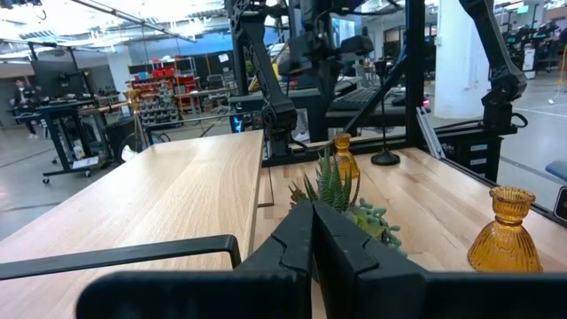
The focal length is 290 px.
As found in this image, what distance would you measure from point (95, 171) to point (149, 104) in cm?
101.9

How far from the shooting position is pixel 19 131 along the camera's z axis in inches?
143.72

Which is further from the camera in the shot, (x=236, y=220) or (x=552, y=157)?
(x=552, y=157)

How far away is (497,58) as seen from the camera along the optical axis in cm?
66.2

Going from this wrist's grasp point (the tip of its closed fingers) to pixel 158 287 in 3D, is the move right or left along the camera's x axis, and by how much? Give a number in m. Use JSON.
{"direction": "left", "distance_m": 0.026}

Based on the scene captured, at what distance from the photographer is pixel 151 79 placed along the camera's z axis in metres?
3.646

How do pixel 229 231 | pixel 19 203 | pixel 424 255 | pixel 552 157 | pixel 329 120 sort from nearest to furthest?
pixel 229 231 < pixel 424 255 < pixel 329 120 < pixel 552 157 < pixel 19 203

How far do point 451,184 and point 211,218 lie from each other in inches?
18.10

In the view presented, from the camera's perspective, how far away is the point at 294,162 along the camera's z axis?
0.703 meters

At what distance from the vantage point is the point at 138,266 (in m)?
0.125

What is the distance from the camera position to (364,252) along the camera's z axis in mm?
66

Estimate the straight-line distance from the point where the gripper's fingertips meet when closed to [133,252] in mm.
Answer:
84

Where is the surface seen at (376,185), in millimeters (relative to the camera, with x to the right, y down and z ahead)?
(170, 45, 542)

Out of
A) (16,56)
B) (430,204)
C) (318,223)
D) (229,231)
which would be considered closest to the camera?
(318,223)

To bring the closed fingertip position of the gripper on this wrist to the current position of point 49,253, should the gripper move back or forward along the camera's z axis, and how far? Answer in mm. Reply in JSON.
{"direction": "forward", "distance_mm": 76}

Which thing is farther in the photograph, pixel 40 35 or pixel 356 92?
pixel 40 35

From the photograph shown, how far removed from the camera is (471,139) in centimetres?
69.3

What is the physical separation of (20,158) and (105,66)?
5.137 feet

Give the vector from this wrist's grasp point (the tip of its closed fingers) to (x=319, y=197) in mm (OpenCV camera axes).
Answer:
(25, 18, 193)

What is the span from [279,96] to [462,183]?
0.416m

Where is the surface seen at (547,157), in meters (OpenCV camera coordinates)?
(1.822, -0.033, 1.982)

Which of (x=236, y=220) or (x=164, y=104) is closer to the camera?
(x=236, y=220)

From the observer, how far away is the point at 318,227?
8.9 centimetres

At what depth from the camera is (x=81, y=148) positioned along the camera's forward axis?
3311mm

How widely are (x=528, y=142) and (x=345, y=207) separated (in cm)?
271.3

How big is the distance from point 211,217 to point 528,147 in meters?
2.740

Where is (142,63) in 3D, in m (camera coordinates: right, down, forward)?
(-1.938, -1.330, 3.841)
